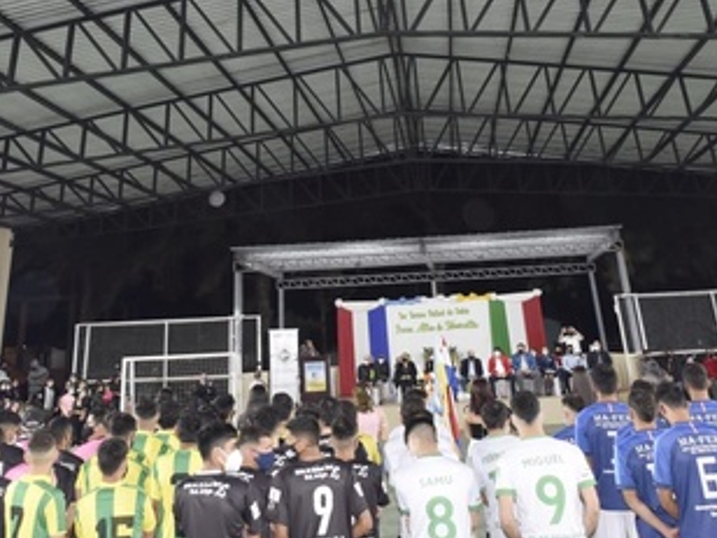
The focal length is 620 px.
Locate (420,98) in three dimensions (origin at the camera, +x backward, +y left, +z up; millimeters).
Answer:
(-18994, -1759, 4830)

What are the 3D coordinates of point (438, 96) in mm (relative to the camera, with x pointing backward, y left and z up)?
(-18942, -2293, 4875)

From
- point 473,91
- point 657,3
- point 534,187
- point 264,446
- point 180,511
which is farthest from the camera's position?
point 534,187

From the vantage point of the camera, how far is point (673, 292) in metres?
19.7

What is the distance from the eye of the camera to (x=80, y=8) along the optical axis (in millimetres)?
11591

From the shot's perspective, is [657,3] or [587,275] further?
[587,275]

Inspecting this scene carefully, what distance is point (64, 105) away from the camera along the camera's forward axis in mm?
14794

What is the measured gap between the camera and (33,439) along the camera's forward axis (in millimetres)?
3701

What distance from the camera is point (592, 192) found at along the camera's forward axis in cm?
2121

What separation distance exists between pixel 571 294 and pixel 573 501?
59.5 feet

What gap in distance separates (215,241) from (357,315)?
21.0ft

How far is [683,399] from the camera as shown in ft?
13.5

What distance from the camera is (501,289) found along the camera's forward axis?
2148 cm

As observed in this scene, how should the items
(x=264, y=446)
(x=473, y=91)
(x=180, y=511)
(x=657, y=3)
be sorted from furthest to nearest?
(x=473, y=91)
(x=657, y=3)
(x=264, y=446)
(x=180, y=511)

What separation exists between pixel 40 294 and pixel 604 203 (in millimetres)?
19399

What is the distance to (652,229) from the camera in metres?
21.1

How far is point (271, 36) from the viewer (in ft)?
46.2

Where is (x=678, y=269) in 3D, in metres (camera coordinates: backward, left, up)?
(-20.80, -10.39, -0.13)

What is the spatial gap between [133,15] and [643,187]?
16382 millimetres

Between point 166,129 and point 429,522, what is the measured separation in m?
14.0

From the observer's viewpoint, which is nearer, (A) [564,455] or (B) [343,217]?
(A) [564,455]

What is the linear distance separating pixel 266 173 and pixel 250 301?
4334 millimetres

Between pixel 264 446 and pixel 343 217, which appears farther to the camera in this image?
pixel 343 217
